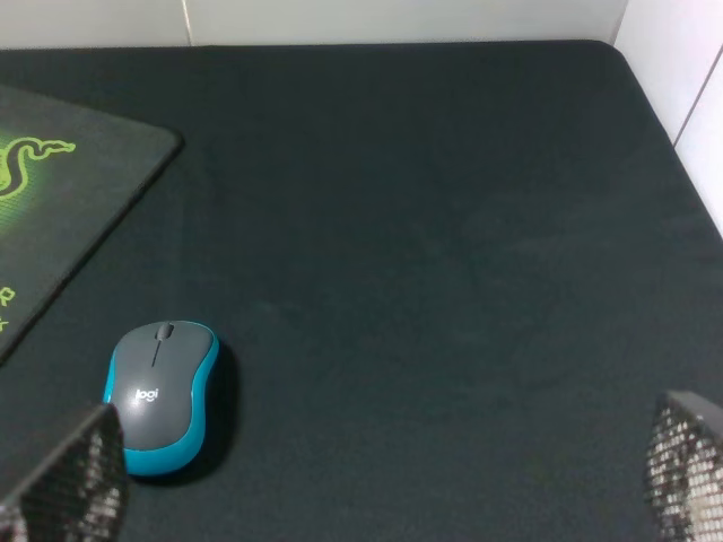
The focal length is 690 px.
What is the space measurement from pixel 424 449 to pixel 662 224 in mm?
257

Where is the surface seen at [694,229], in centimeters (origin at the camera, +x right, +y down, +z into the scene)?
(23.8, -3.0, 50.2)

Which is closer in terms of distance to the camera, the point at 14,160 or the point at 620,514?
the point at 620,514

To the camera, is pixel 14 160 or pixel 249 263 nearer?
pixel 249 263

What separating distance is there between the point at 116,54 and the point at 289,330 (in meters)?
0.345

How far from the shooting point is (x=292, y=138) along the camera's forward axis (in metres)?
0.555

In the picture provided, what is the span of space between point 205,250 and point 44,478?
1.274 feet

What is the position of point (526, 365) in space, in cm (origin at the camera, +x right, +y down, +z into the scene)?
(10.0, 5.7, 42.3)

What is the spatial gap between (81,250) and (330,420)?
21.3 cm

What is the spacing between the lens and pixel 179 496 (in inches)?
14.33

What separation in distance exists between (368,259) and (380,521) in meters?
0.180

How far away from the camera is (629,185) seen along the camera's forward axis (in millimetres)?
530

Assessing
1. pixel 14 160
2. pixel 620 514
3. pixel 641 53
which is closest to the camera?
pixel 620 514

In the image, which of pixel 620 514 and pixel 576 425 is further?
pixel 576 425

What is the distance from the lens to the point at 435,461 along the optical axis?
0.380 metres

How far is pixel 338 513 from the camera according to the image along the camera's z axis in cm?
36.0

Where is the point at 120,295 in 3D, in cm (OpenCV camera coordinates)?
(-15.8, 1.5, 44.8)

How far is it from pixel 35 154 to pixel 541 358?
0.400 metres

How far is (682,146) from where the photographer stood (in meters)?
0.565

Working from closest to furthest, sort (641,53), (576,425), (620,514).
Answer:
(620,514), (576,425), (641,53)

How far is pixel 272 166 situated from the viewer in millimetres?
532

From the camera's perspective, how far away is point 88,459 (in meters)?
0.106

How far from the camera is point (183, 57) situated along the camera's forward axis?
622 mm
